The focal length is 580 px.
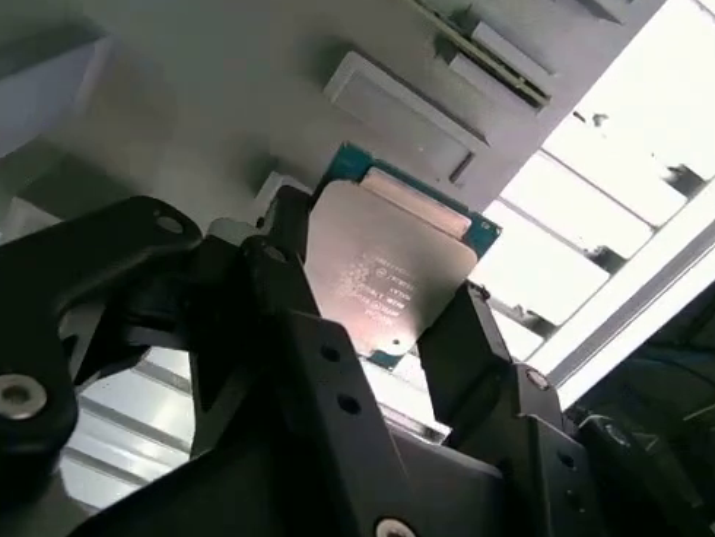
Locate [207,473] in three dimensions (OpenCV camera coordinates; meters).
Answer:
(-0.018, 0.025, 0.068)

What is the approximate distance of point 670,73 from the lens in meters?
0.202

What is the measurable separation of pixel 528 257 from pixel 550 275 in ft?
0.043

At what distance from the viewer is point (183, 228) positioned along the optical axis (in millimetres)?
105

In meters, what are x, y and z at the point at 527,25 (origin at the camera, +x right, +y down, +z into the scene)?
(0.054, -0.077, 0.187)

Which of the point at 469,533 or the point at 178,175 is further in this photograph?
the point at 178,175

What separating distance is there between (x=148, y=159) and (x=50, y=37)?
2.02 inches

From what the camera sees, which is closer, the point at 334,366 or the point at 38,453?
the point at 38,453

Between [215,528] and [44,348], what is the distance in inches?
1.16

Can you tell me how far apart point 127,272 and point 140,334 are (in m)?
0.014

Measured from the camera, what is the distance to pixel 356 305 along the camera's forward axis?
5.83 inches

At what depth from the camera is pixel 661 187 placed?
0.730ft

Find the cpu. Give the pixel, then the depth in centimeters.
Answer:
[387, 267], 14.3 centimeters

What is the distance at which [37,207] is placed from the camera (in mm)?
179

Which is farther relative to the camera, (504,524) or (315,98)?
(315,98)

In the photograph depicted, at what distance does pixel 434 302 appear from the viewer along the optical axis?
14.8cm

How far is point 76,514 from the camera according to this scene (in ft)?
0.200

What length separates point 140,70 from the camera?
7.70 inches
